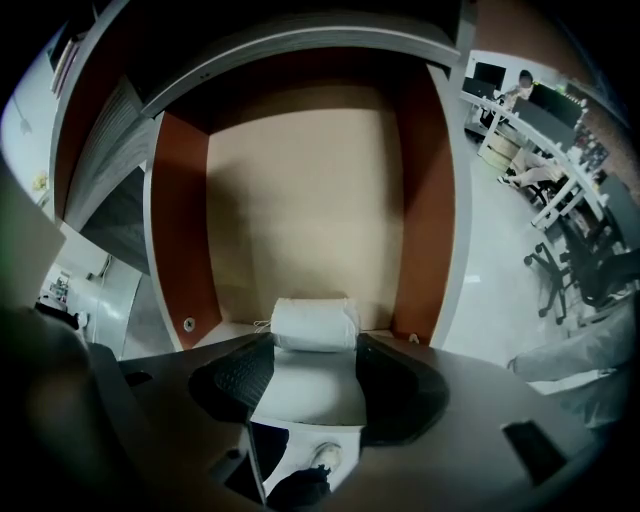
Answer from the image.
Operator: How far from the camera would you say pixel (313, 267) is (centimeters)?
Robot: About 13.3 centimeters.
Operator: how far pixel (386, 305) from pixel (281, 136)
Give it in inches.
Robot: It comes to 7.3 inches.
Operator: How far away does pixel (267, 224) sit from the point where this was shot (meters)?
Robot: That's 0.128 meters.
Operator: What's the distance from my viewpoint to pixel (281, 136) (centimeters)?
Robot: It's 11.0 centimeters away.
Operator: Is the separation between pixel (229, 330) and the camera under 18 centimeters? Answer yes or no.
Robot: Yes.
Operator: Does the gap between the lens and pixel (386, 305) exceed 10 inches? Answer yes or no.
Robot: No.
